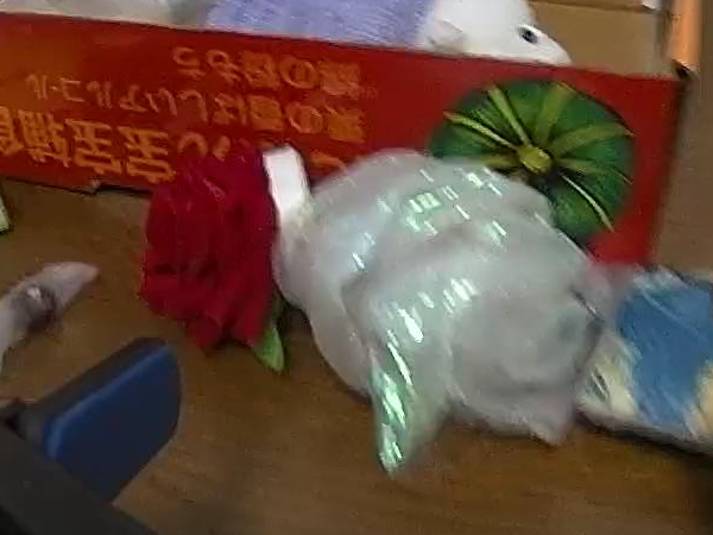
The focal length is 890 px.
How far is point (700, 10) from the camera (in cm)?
46.5
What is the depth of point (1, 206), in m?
0.269
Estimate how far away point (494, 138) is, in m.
0.246
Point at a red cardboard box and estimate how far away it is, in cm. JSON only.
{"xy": [250, 104], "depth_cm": 25.7}
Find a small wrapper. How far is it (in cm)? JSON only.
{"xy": [24, 314], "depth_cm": 22.9}
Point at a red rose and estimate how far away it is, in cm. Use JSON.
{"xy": [214, 252], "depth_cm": 22.1}
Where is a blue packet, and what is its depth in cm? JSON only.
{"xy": [701, 359], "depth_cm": 20.1}
